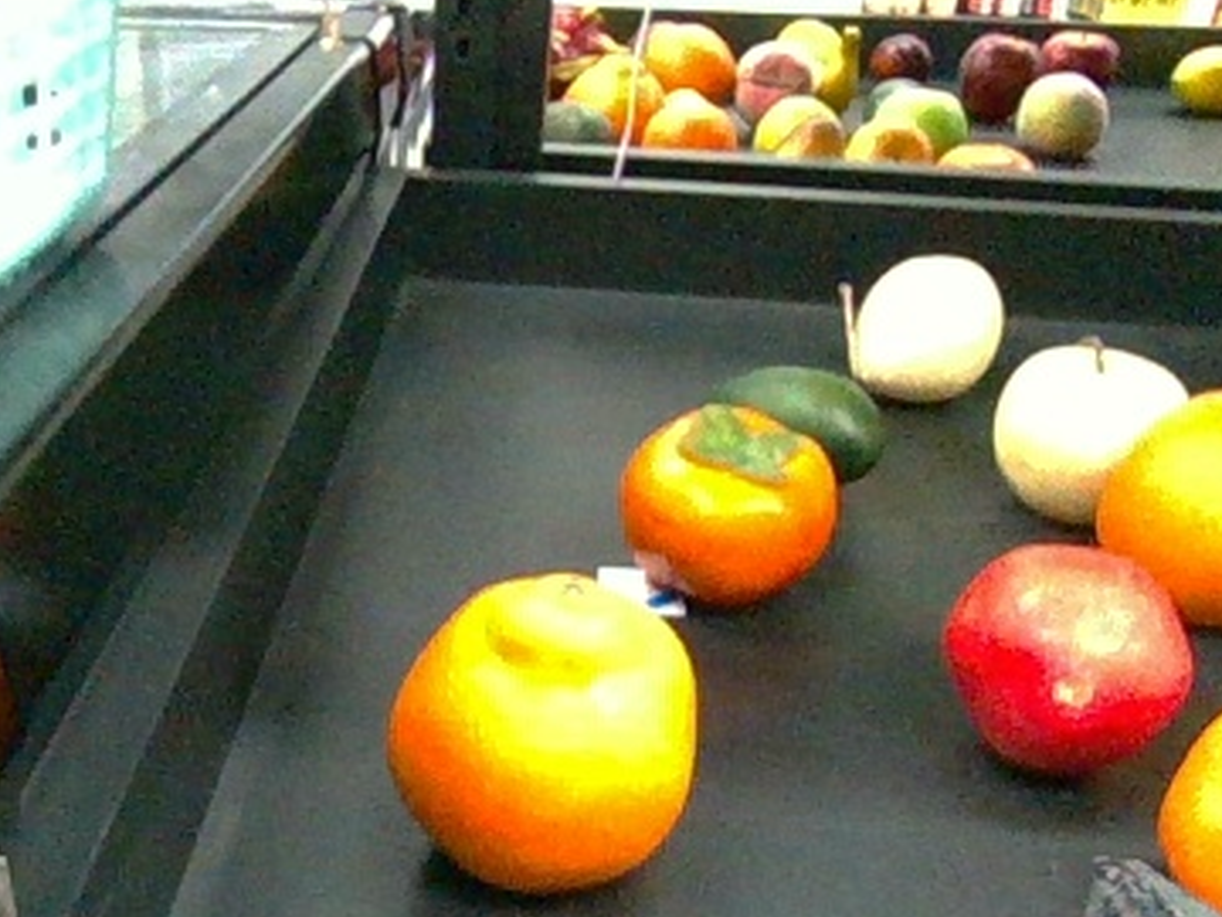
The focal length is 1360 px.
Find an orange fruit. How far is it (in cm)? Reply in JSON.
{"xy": [538, 731], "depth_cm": 38.8}
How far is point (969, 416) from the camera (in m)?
0.753
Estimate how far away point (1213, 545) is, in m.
0.540
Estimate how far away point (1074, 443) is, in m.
0.620
